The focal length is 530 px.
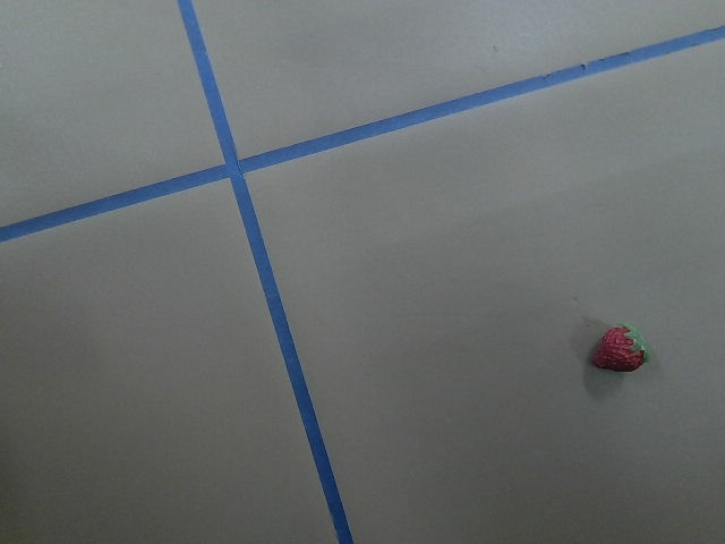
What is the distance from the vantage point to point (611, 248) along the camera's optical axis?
385mm

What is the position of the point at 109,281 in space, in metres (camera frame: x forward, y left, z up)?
(0.363, 0.175, -0.005)

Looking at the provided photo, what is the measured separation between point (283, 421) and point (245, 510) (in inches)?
2.60

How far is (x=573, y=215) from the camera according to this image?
0.384 metres

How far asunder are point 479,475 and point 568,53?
0.313 meters

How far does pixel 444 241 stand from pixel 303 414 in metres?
0.157

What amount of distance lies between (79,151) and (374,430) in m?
0.282

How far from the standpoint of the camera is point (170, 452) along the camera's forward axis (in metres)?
0.360

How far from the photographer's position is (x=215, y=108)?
372mm

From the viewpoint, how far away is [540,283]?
0.381m

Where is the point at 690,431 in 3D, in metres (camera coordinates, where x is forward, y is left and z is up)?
(0.383, -0.239, -0.114)

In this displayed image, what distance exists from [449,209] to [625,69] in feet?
0.560

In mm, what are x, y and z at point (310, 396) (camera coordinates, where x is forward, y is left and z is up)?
(368, 36, -84)

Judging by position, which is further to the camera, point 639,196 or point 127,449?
point 639,196

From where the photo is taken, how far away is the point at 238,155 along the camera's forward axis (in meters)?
0.372

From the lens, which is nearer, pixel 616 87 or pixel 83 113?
pixel 83 113

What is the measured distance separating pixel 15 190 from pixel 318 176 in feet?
0.685

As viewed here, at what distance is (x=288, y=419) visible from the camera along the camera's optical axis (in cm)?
36.6

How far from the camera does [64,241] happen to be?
36.2 centimetres

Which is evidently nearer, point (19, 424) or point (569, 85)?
point (19, 424)

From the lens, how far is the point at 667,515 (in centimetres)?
38.0
